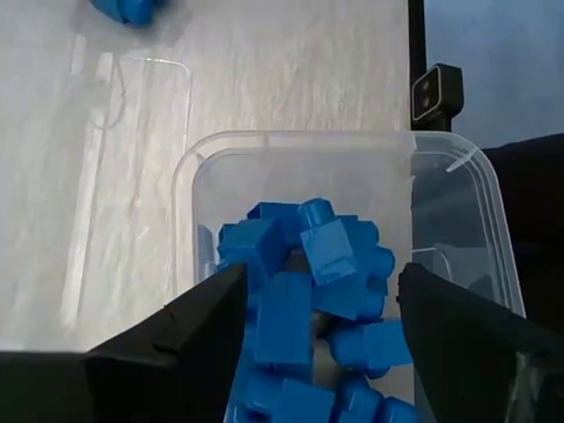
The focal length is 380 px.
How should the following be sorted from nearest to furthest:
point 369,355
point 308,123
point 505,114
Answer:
point 369,355
point 308,123
point 505,114

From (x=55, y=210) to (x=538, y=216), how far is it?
0.736 metres

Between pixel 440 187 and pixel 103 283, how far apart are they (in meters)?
0.278

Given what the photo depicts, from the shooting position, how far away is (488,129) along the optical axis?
138.4cm

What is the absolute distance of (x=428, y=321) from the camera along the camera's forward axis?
84mm

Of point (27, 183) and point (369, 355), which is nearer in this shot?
point (369, 355)

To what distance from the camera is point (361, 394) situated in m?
0.275

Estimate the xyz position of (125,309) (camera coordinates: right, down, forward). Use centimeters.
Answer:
(-13.3, 8.3, 31.8)

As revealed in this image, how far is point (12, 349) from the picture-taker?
296 mm

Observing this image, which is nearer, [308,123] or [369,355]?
[369,355]

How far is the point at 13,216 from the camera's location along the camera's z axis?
318 mm

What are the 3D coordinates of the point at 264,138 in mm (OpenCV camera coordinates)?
(-10, -41, 214)

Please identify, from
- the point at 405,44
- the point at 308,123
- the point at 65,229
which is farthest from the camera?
the point at 405,44

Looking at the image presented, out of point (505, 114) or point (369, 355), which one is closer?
point (369, 355)

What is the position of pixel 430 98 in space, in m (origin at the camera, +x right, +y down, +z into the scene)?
(0.146, -0.112, 0.376)

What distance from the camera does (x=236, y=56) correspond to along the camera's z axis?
0.391 meters

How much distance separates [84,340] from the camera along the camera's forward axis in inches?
12.07

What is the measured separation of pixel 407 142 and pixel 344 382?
0.183 metres

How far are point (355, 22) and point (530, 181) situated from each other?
18.49 inches

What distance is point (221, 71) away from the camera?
0.384 metres

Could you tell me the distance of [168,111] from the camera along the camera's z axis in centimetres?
36.4

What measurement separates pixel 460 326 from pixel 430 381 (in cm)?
2.0

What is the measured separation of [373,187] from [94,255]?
0.268m
